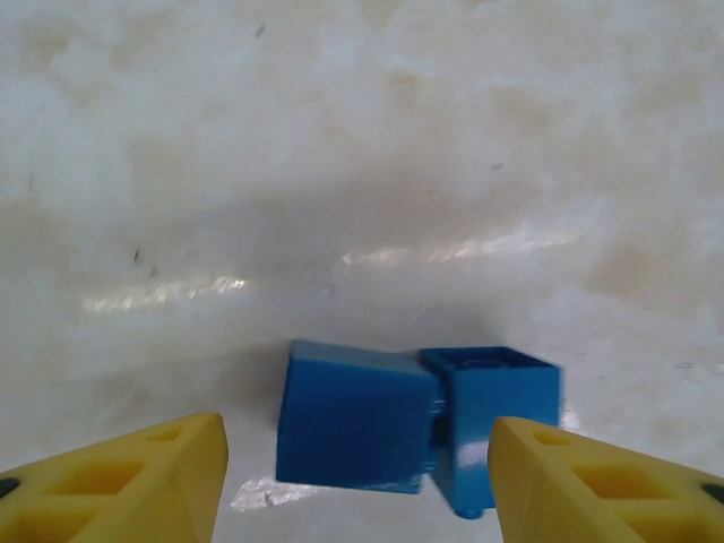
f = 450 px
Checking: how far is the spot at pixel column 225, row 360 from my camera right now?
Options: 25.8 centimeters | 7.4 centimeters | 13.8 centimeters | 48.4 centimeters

13.8 centimeters

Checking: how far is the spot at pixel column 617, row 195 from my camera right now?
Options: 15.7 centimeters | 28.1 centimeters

15.7 centimeters

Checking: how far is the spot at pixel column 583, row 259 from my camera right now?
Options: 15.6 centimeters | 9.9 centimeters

15.6 centimeters

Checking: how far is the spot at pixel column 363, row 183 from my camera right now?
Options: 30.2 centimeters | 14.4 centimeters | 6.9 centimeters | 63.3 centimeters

14.4 centimeters

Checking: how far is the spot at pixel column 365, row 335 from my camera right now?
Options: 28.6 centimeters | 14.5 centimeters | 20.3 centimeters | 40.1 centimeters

14.5 centimeters

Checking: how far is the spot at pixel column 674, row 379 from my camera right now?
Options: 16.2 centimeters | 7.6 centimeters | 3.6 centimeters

16.2 centimeters

